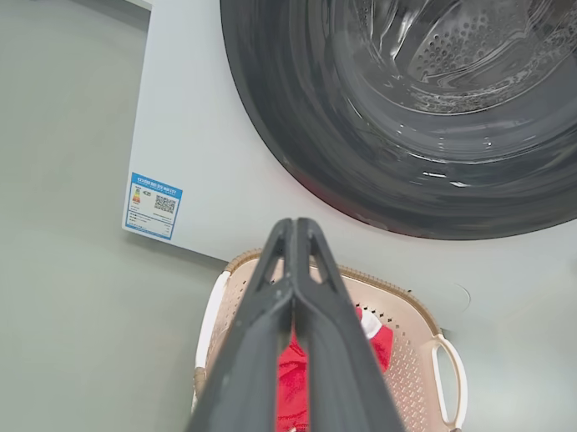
[INFO] the point at (496,285) camera range: 0.605 m
[INFO] viewer distance to the point at (569,191): 0.444 m
[INFO] the point at (233,50) distance to camera: 0.380 m
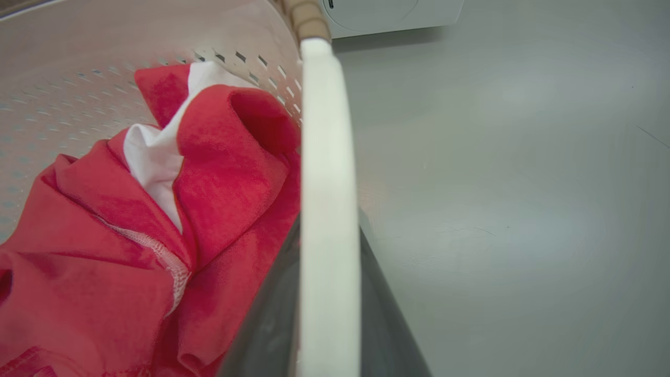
[INFO] the point at (411,191) camera range: 0.190 m
[INFO] viewer distance to the point at (574,155): 0.169 m
[INFO] the point at (459,31) distance to camera: 0.200 m
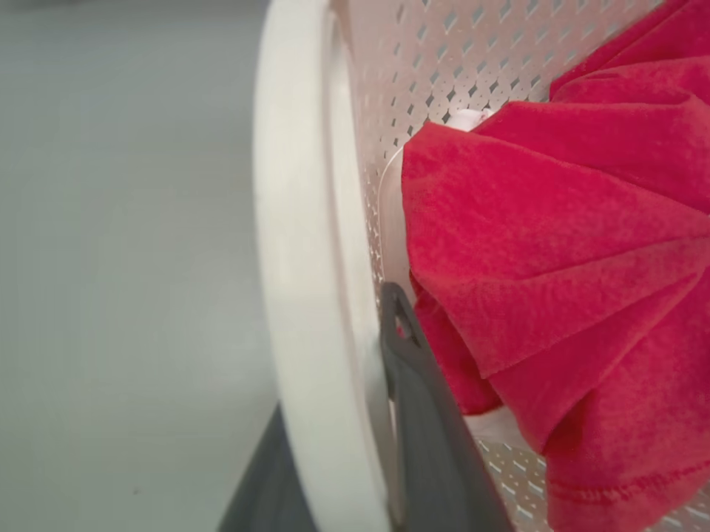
[INFO] the point at (401,128) camera range: 0.175 m
[INFO] viewer distance to the point at (164,30): 0.230 m
[INFO] the point at (242,54) distance to camera: 0.231 m
